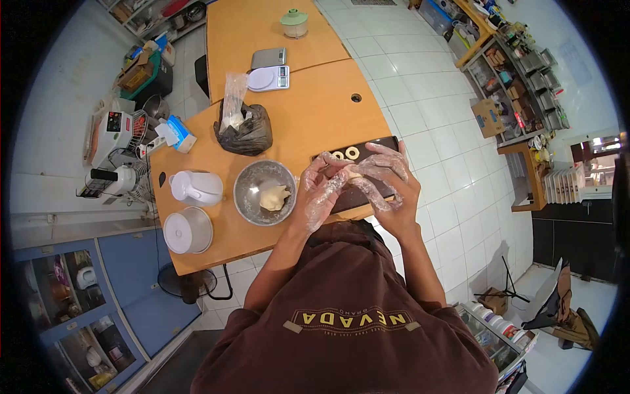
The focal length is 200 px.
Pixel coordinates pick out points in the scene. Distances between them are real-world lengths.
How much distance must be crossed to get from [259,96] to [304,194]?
0.70 meters

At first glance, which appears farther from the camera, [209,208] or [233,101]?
[209,208]

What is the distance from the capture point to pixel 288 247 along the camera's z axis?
0.35 metres

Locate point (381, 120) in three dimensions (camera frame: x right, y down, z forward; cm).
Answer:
(26.7, -35.9, 78.0)

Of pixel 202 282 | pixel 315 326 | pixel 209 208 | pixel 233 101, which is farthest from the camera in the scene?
pixel 202 282

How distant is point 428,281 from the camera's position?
1.061 feet

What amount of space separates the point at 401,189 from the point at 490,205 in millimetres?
1936

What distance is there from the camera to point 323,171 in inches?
13.19

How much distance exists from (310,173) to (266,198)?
1.534 ft

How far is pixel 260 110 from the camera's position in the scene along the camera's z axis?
0.69 meters

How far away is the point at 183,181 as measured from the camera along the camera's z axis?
0.59 meters

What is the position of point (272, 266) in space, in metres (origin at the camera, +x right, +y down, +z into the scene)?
(-0.088, 0.118, 0.365)

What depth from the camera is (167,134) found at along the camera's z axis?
0.69 metres

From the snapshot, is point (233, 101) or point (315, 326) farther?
point (233, 101)

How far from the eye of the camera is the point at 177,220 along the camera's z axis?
2.157ft

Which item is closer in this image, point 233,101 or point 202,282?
point 233,101

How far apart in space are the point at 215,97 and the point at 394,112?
1.36m

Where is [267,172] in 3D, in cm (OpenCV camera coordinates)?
(-20.4, -12.8, 77.5)

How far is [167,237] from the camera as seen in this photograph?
656mm

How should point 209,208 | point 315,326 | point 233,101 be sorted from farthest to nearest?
1. point 209,208
2. point 233,101
3. point 315,326

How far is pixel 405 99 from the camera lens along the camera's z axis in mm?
1491

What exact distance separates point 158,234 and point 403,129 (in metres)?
2.03

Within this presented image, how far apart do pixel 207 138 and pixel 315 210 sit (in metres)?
0.78
